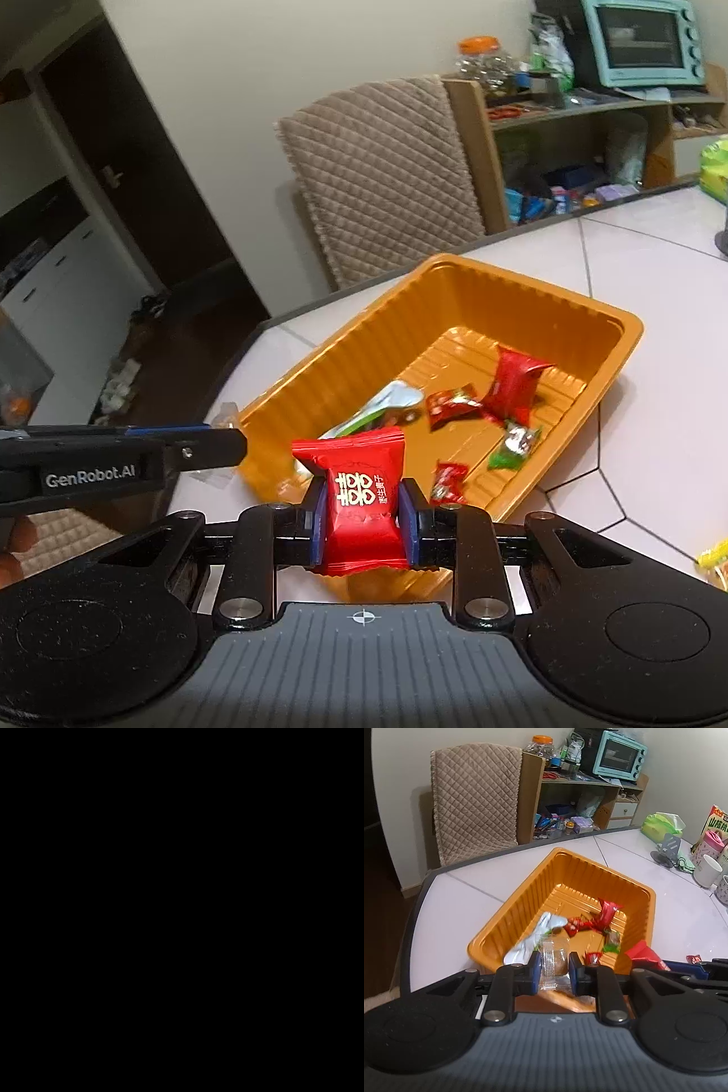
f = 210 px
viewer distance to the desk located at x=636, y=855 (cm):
58.2
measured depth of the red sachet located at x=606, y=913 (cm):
34.3
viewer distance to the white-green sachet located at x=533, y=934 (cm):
31.6
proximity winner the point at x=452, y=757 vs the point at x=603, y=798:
point at x=452, y=757
